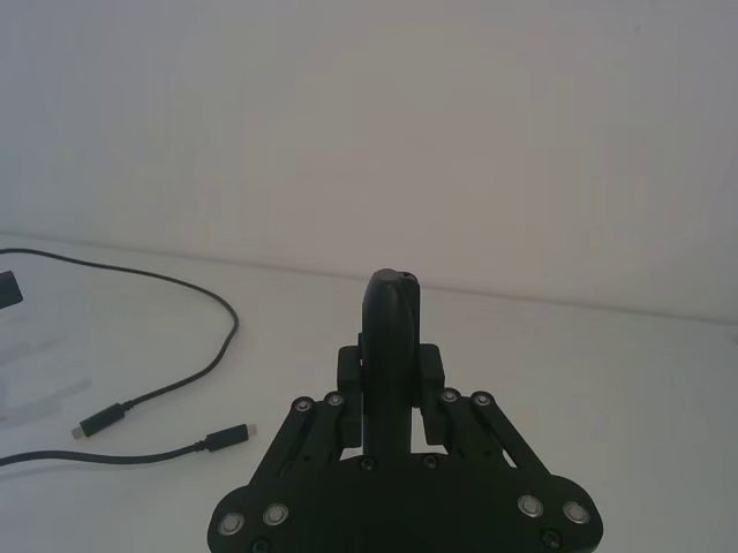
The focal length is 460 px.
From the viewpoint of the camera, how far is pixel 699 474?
28.6 centimetres

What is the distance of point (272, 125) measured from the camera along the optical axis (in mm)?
554

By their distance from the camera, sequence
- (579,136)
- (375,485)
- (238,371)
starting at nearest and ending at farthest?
(375,485), (238,371), (579,136)

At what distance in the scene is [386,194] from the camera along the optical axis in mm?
561

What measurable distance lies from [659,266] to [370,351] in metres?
0.486

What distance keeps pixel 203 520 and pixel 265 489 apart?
0.197m

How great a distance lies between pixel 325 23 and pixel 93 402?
0.433m

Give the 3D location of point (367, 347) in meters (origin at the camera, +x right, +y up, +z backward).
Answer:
(-0.001, -0.025, -0.159)

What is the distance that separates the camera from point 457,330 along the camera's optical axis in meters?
0.448

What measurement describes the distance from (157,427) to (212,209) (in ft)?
1.206

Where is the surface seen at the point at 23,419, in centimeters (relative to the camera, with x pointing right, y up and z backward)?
(-26.6, -11.0, -34.3)

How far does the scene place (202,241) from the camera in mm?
660

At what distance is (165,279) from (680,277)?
609mm

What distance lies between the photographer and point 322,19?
1.590ft

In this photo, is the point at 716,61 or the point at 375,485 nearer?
the point at 375,485

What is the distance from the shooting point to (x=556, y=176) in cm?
49.9

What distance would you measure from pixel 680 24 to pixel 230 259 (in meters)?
0.584

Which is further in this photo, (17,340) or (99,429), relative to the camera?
(17,340)

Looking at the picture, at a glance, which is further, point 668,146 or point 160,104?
point 160,104

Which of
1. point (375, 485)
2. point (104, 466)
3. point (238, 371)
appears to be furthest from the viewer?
point (238, 371)

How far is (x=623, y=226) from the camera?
19.85 inches

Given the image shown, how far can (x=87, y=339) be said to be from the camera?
1.451 feet

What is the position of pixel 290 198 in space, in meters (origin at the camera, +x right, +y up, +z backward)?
(-0.107, 0.102, -0.595)
